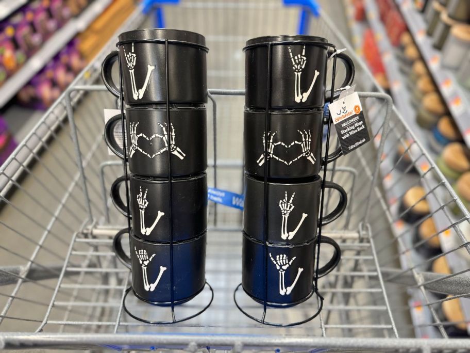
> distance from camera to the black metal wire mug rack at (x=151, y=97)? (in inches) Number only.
19.7
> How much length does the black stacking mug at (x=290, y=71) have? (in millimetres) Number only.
116
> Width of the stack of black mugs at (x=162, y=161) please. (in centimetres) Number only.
9.7
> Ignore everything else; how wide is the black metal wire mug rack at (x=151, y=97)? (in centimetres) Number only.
9.5
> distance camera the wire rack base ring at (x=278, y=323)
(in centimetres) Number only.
56.4
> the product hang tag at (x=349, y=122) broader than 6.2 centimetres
no
